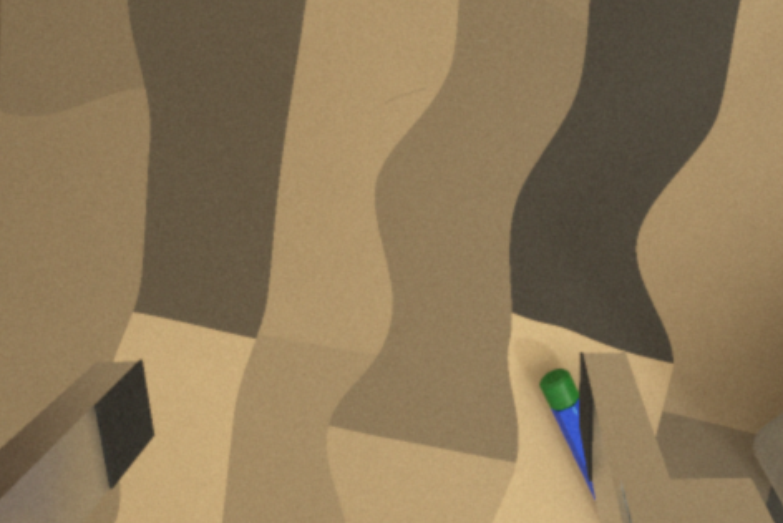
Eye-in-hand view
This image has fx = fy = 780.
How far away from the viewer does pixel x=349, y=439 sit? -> 25.4 centimetres.
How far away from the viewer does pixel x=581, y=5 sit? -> 21.8 centimetres.
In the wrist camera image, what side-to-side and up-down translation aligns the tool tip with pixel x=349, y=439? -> Translate 2.2 centimetres left and 6.1 centimetres down.
